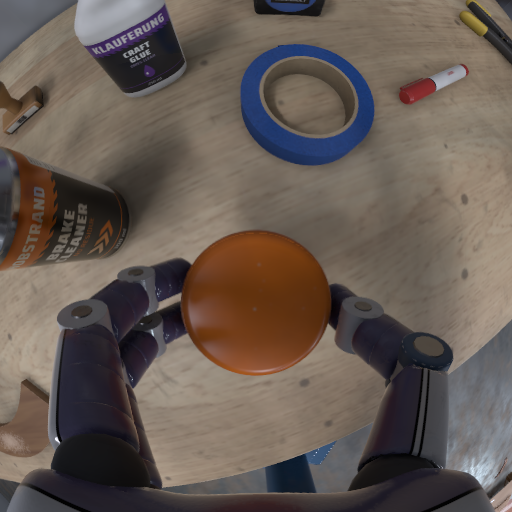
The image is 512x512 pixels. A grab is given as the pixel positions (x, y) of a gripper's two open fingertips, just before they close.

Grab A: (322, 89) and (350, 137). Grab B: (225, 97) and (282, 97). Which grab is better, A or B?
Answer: B

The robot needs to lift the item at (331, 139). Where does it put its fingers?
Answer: [[234, 79], [279, 94]]

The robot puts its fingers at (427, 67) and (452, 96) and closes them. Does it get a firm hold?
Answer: Yes

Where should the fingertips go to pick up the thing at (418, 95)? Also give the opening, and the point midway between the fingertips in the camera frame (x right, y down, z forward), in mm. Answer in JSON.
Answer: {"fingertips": [[425, 70], [445, 97]], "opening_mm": 38, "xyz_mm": [200, -192, 203]}

